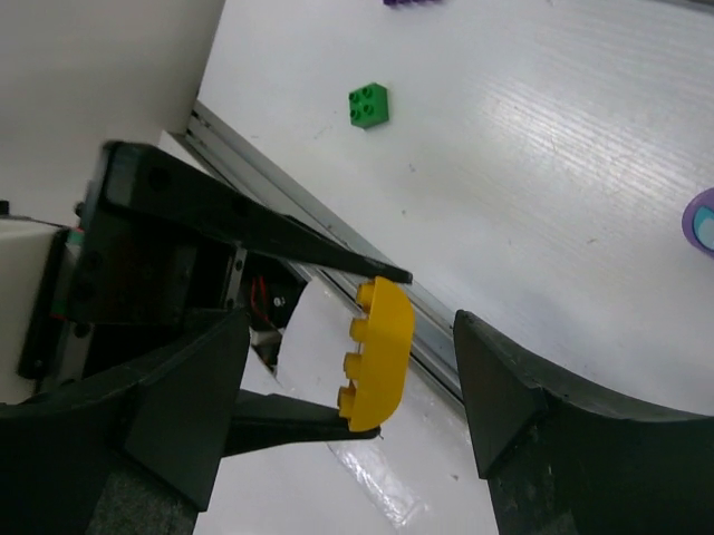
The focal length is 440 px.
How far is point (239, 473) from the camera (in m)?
0.583
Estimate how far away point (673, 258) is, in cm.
27.1
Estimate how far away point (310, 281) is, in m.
0.478
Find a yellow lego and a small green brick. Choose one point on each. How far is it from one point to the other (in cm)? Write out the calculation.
Yellow lego: at (375, 372), depth ≈ 17.8 cm
Small green brick: at (368, 100), depth ≈ 40.1 cm
Gap across the image ≈ 19.4 cm
Depth gap = 40.1 − 17.8 = 22.3 cm
Total distance = √(gap across the image² + depth gap²) = √(19.4² + 22.3²) = 29.6 cm
